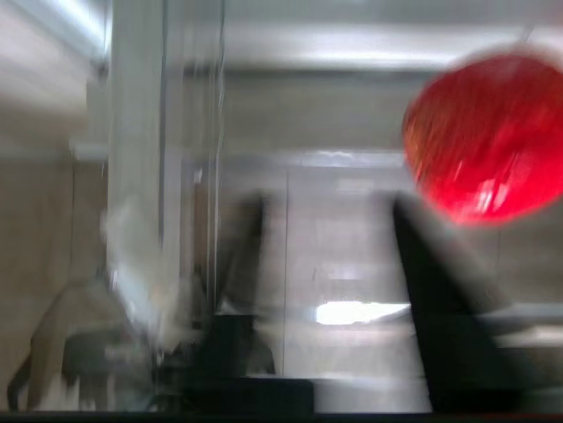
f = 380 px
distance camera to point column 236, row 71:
306 millimeters
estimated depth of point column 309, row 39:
286 millimeters
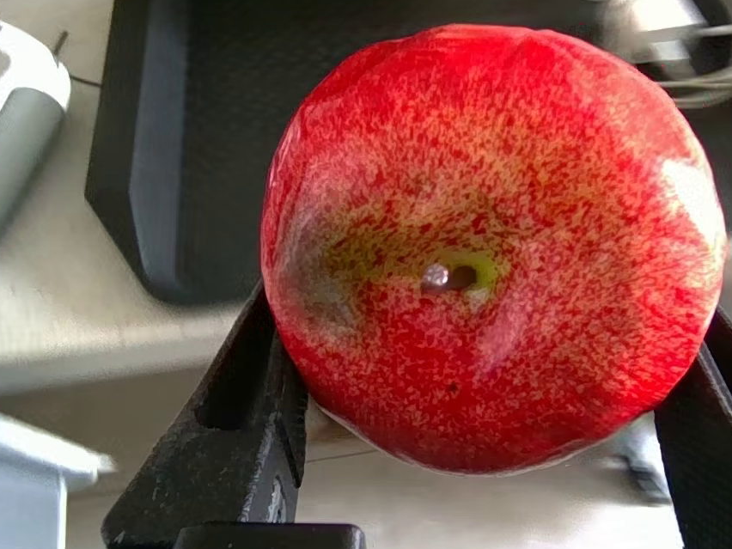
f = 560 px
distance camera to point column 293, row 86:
400 millimeters
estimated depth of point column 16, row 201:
381 millimeters
